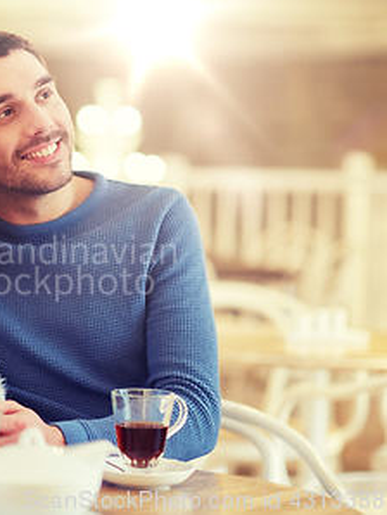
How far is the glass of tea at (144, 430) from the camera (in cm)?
250.6
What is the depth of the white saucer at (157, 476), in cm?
249.1
